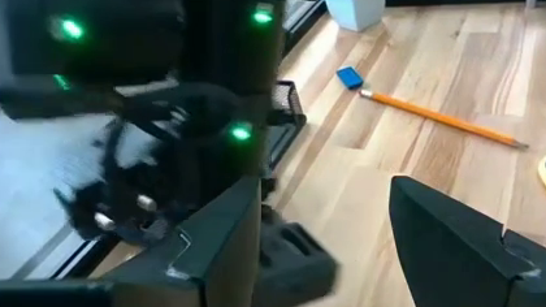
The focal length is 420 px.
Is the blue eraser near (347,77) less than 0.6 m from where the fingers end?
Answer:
yes
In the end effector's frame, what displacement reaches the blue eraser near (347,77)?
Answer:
0.052 m to the right, then 0.067 m down, then 0.408 m forward
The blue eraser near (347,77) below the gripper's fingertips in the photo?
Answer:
no
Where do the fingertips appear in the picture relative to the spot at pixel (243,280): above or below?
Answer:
above
